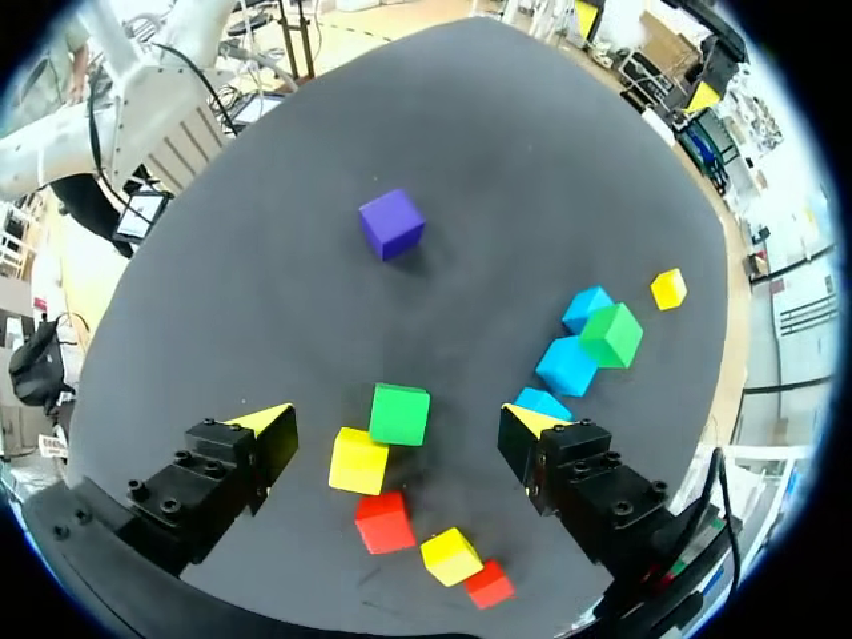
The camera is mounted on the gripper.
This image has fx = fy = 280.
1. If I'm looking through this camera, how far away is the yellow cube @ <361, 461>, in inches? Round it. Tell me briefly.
Looking through the camera, the yellow cube @ <361, 461> is about 5 inches away.
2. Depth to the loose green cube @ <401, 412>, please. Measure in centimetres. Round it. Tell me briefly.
The z-distance from the camera to the loose green cube @ <401, 412> is 14 centimetres.
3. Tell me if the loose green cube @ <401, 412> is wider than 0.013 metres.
Yes.
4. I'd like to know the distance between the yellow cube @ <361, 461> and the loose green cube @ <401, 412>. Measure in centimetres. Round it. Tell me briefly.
The yellow cube @ <361, 461> and the loose green cube @ <401, 412> sit about 4 centimetres from each other.
